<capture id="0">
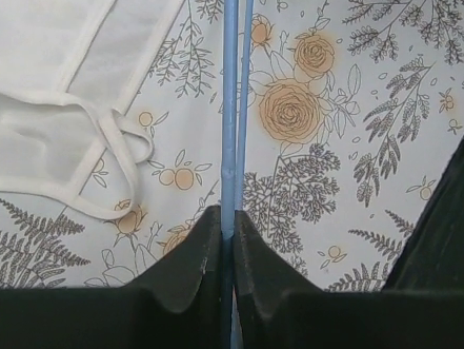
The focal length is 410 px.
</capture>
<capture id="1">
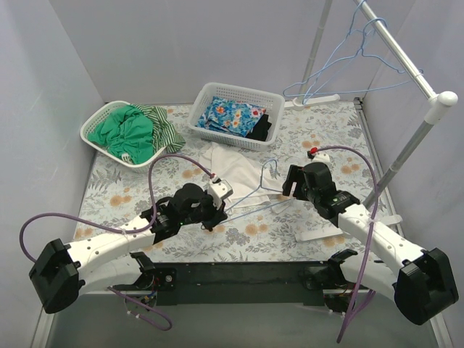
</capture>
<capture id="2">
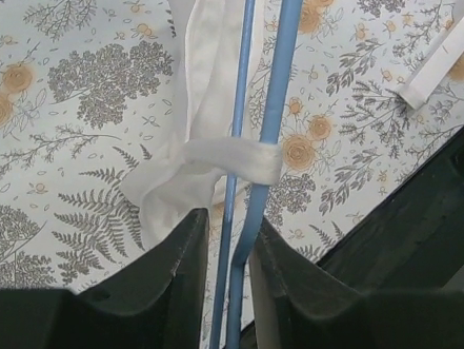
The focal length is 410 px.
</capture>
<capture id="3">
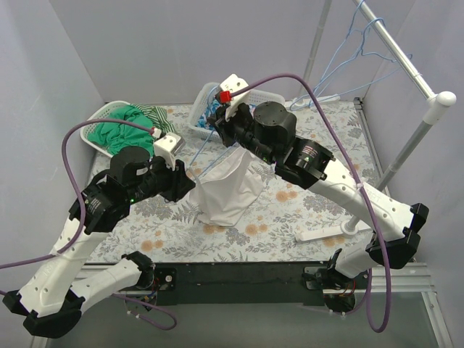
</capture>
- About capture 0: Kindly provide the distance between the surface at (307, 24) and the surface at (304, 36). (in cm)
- 0.8 cm.
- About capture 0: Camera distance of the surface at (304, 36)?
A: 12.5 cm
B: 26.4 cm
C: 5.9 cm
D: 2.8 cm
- B
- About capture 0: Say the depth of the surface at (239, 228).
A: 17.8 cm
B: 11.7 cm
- B
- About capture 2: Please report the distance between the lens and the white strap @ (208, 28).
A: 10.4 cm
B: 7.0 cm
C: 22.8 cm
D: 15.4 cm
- C
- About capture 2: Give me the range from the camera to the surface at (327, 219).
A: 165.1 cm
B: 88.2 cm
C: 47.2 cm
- C
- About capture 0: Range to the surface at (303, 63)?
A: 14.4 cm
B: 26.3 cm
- B
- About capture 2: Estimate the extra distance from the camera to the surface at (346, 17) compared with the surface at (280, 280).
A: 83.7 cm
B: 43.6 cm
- B
